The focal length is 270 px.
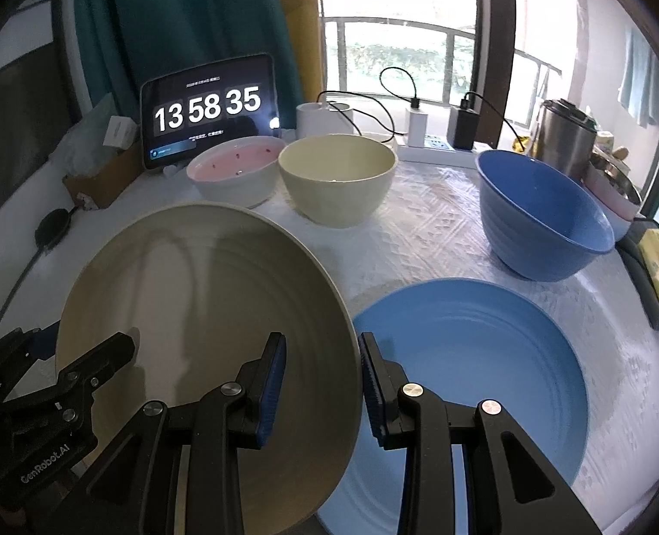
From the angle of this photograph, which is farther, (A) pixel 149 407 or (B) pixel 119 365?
(B) pixel 119 365

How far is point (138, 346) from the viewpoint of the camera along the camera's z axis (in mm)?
128

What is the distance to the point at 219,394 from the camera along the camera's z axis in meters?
0.07

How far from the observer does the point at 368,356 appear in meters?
0.10

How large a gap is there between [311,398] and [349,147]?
266 mm

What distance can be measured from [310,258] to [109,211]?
1.340 feet

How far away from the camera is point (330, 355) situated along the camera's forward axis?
0.11 meters

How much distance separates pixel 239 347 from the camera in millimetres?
131

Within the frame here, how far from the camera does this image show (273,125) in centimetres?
38.3

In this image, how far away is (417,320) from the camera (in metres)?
0.18

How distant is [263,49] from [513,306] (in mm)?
492

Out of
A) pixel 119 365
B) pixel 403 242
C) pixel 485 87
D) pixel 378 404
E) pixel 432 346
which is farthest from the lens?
pixel 485 87

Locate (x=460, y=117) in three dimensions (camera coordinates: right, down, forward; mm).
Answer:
(203, -230, 326)

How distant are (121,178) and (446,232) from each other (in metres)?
0.50

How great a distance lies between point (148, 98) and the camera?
317mm

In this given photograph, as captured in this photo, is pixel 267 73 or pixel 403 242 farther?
pixel 267 73

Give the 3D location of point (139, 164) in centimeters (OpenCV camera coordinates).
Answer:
(-35.0, -19.3, 37.5)

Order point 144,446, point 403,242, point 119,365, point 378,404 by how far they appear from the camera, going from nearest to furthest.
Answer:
point 144,446, point 378,404, point 119,365, point 403,242

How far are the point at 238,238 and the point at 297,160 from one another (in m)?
0.17

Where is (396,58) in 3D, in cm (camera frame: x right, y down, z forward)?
(48.0, -145.7, 139.2)

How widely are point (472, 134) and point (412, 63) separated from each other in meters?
1.66

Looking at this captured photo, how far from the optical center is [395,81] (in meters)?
1.54

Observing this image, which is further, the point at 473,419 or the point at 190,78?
the point at 190,78
